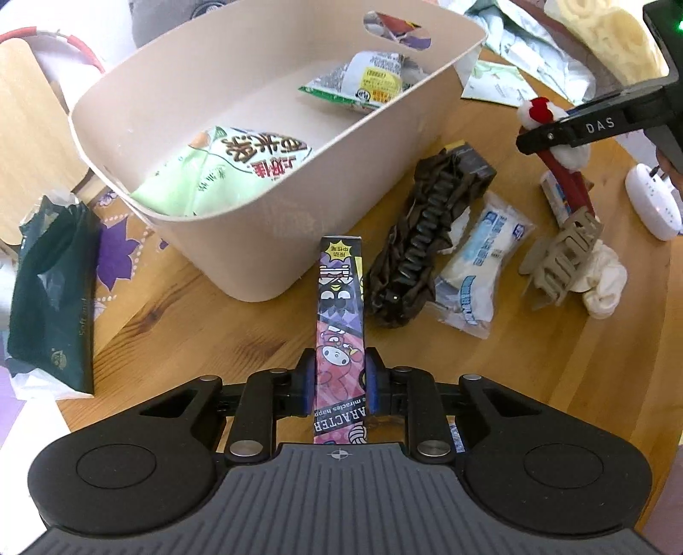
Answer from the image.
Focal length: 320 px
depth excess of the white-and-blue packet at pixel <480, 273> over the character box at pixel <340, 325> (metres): 0.074
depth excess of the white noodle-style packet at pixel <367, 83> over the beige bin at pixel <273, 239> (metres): 0.107
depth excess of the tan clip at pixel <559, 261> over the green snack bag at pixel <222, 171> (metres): 0.042
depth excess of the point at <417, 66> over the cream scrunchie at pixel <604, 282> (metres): 0.064
